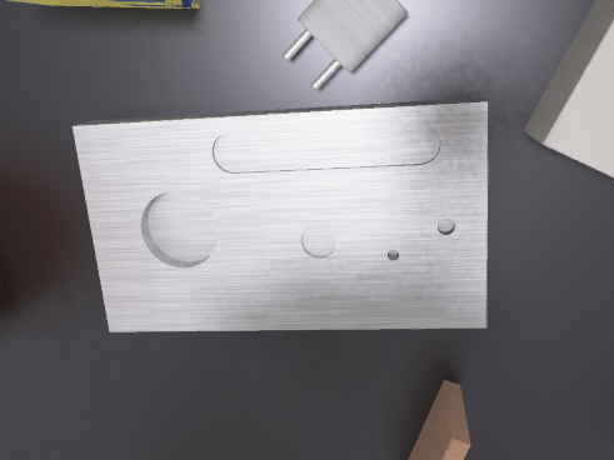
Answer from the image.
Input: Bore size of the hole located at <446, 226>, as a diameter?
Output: around 8 millimetres
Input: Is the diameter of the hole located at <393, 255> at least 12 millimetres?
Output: no
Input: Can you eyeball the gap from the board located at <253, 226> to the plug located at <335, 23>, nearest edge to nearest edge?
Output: around 9 millimetres
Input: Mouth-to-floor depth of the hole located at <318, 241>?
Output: around 3 millimetres
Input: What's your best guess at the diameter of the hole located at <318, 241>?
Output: around 17 millimetres
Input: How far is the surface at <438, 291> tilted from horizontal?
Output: around 0°
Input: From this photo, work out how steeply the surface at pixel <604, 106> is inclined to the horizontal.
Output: around 0°
